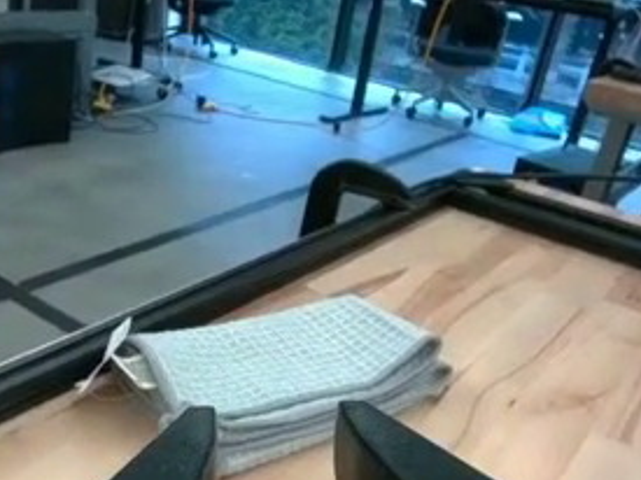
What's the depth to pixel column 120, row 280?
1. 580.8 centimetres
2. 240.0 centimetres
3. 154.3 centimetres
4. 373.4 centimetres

2. 240.0 centimetres

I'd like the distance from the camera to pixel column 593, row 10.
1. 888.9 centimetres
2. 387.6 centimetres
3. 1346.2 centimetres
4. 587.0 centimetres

2. 387.6 centimetres

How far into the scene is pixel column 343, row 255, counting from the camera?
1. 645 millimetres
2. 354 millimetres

1. 645 millimetres

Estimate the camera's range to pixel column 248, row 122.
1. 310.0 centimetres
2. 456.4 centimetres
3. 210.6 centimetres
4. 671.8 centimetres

2. 456.4 centimetres

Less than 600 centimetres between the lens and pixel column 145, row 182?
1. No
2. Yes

2. Yes

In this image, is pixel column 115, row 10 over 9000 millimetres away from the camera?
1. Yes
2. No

2. No

